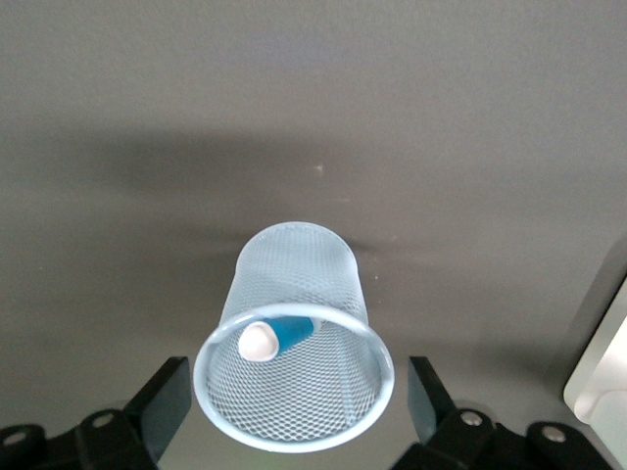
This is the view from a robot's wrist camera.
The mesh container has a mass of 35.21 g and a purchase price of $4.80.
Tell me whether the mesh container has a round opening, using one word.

Yes

From the pale blue cup located at (x=293, y=274), how far is the spot at pixel (x=420, y=68)? Measure in millimeters.

126

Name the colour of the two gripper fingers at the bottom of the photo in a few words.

Black

Less than 500 mm from the camera: is that where the spot at pixel (x=544, y=105) is?

Yes

How far into the scene is the spot at pixel (x=469, y=281), counting from the camera? Measure in millimeters.

260

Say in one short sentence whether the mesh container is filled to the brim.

No, the mesh container is mostly empty.

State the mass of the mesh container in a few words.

35.21 g

